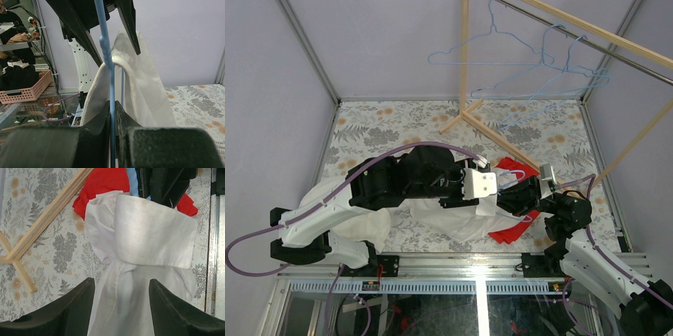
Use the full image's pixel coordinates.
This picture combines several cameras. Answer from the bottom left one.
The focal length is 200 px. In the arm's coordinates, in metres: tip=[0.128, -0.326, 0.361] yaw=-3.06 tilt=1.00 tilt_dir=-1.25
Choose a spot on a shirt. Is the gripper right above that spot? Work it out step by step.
Shirt: pixel (149, 237)
Spot straight below the gripper: (120, 274)
Gap right in the image ≈ 0.024 m
Gap up in the image ≈ 0.026 m
Image right, in the arm's axes = (cos(yaw), sin(yaw)) = (cos(-3.06), sin(-3.06)) = (-0.997, -0.082)
Image up, in the arm's axes = (-sin(yaw), cos(yaw)) = (0.082, -0.997)
Move = gap right * image right + gap up * image up = 0.024 * (-0.997, -0.082) + 0.026 * (0.082, -0.997) = (-0.022, -0.028) m
Target = tip + move = (0.128, -0.326) + (-0.022, -0.028) = (0.106, -0.354) m
Length of the move = sqrt((-0.022)^2 + (-0.028)^2) = 0.036 m
Lined up (within 0.02 m)? 0.036 >= 0.02, so no
